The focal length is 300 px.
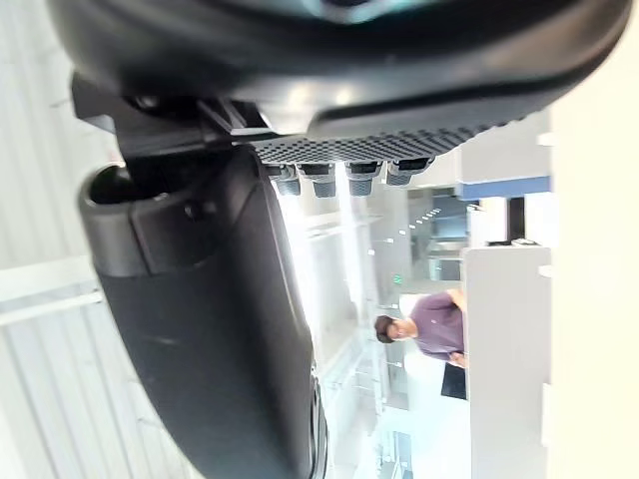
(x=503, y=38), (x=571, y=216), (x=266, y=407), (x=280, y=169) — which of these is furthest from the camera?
(x=571, y=216)

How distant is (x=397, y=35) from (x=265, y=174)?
0.122ft

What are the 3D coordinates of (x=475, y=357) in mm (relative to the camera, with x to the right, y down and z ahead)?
(594, 455, 1196)

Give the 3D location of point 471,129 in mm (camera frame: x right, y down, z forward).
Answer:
(29, -22, 60)

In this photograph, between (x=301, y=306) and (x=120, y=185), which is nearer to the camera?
(x=120, y=185)

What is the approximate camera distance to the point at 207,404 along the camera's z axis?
59 millimetres

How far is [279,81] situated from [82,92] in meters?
0.029

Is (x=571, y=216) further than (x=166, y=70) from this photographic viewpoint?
Yes

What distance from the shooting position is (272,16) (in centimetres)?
3.7

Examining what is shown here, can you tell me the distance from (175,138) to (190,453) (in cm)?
6.6

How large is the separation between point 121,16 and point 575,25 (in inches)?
2.34

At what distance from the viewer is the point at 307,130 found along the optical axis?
0.059m

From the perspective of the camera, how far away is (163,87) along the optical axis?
4.4 cm

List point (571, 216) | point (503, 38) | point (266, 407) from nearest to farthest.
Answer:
point (503, 38), point (266, 407), point (571, 216)

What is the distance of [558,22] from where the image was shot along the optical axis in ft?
0.130

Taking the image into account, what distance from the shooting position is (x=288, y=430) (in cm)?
6.6

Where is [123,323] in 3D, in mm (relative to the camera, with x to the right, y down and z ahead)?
(-37, 15, 55)

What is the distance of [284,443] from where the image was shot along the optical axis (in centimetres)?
6.6

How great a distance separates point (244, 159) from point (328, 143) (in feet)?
0.089

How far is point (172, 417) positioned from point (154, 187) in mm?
47

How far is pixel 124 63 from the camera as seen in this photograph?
0.041 meters

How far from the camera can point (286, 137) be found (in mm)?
65

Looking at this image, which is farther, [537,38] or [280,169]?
[280,169]
